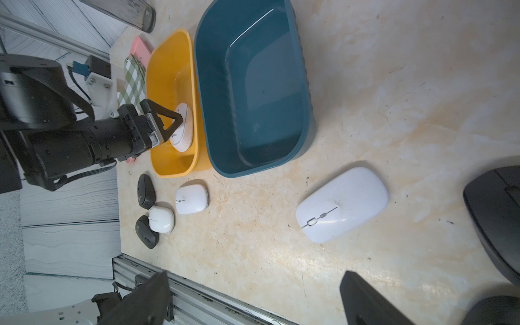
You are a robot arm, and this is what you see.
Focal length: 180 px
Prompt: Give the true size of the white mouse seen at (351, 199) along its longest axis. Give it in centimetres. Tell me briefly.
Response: Around 10.8 cm, longest side.

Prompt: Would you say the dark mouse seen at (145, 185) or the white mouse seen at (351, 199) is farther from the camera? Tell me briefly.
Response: The dark mouse is the more distant one.

